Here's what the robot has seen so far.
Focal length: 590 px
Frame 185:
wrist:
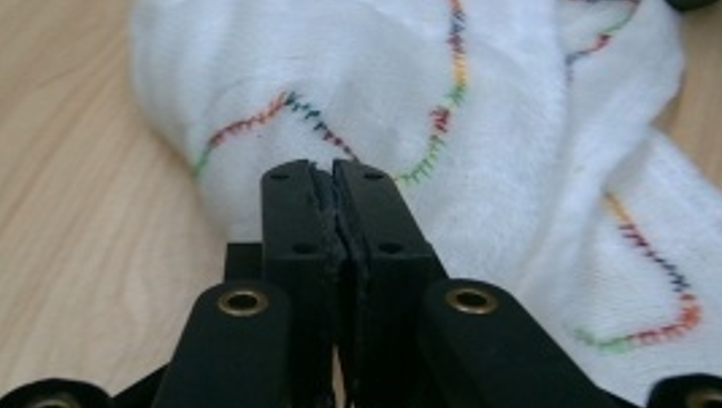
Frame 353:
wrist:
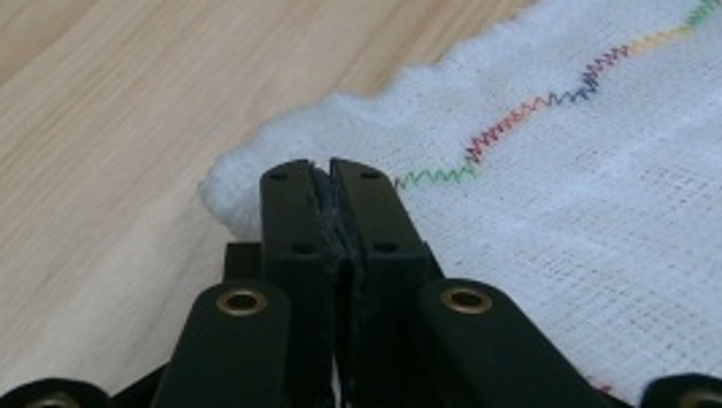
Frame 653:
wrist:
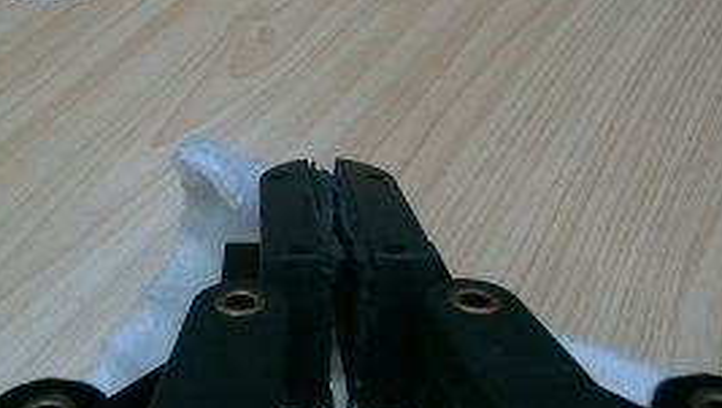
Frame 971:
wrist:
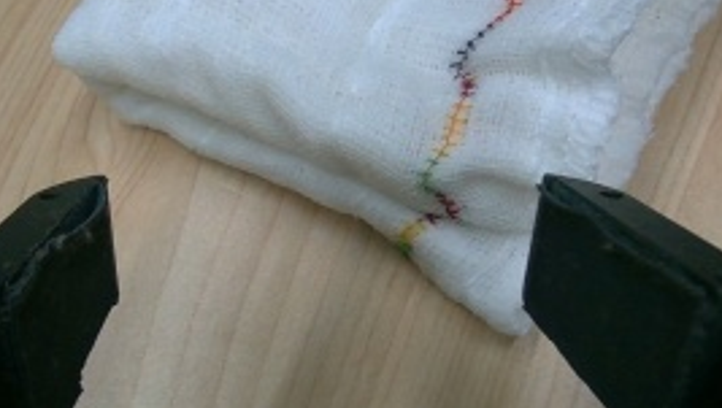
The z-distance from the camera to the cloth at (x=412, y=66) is 129 mm.
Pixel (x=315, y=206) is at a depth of 150 mm.
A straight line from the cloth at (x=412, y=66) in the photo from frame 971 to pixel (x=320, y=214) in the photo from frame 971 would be 43 mm long.
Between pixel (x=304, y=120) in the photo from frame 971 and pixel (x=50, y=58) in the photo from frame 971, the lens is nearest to pixel (x=304, y=120) in the photo from frame 971.
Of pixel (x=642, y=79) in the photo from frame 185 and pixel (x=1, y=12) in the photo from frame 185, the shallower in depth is pixel (x=642, y=79) in the photo from frame 185.
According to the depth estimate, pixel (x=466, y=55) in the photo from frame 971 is 128 mm from the camera.
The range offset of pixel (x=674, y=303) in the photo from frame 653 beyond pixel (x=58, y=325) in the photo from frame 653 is 27 mm.
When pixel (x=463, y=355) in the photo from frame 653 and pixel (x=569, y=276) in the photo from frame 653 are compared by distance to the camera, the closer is pixel (x=463, y=355) in the photo from frame 653.
